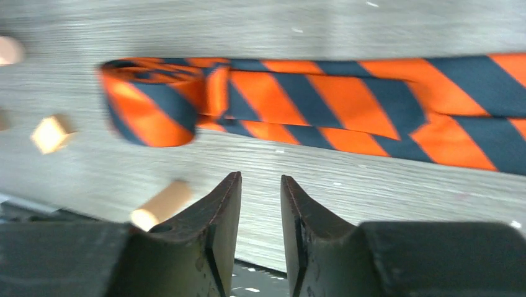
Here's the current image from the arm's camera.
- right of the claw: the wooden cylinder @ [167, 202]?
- nope
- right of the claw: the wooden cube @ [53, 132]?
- nope
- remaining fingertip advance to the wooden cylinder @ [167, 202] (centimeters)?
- 3.1 cm
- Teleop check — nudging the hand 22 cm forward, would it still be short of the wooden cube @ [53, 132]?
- nope
